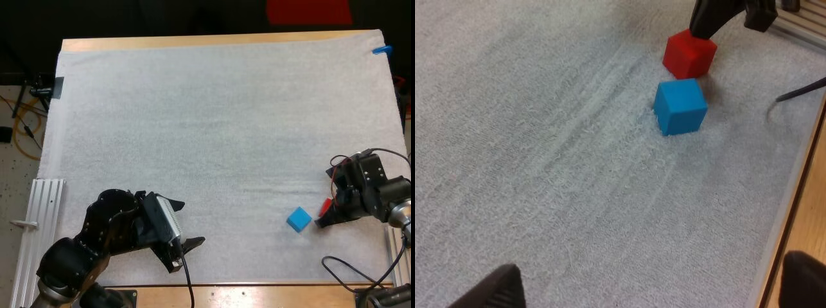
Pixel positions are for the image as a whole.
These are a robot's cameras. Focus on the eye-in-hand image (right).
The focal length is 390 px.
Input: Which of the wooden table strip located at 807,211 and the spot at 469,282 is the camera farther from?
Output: the wooden table strip located at 807,211
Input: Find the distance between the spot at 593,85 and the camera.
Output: approx. 42.8 cm
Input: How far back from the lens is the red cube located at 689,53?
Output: approx. 41.2 cm
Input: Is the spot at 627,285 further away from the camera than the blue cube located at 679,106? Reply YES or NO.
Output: NO
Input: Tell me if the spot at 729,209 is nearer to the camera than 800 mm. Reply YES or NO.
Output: YES
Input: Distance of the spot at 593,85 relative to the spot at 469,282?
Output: approx. 23.1 cm
